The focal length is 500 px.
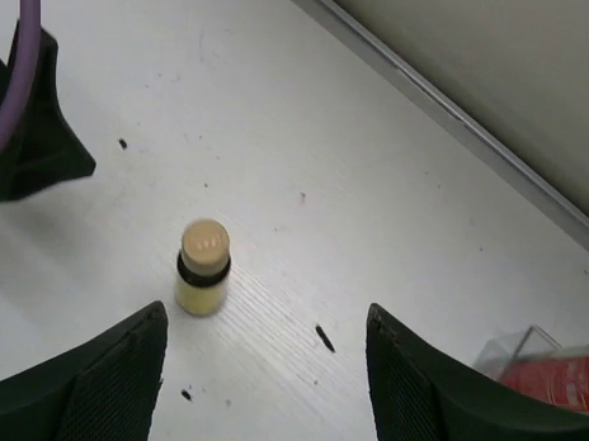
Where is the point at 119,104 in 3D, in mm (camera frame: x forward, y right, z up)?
(477, -166, 110)

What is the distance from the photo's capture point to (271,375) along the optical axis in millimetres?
417

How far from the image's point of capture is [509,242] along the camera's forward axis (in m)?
0.508

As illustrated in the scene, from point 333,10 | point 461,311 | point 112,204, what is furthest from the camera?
point 333,10

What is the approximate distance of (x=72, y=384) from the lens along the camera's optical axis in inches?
3.28

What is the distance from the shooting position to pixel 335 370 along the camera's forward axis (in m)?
0.429

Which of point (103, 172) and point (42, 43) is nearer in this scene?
point (42, 43)

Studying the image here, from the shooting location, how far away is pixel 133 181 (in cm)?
45.3

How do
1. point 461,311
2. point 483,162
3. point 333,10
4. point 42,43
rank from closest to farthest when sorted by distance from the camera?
point 42,43, point 461,311, point 483,162, point 333,10

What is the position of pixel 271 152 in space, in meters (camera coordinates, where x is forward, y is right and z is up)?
(0.490, -0.023, 0.065)

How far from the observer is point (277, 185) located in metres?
0.480

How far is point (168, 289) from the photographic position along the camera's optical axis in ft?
1.396

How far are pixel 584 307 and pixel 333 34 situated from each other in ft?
1.273

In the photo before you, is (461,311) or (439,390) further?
(461,311)

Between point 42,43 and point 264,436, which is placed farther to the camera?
point 264,436

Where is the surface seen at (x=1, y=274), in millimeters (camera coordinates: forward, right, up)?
(403, -243, -45)

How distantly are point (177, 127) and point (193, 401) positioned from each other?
25.3cm

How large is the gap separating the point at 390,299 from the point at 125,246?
0.245 metres

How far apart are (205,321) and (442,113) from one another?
1.119 ft

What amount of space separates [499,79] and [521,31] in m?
0.057

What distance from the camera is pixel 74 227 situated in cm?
42.9

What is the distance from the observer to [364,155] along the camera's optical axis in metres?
0.510

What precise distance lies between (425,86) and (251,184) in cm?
23.7
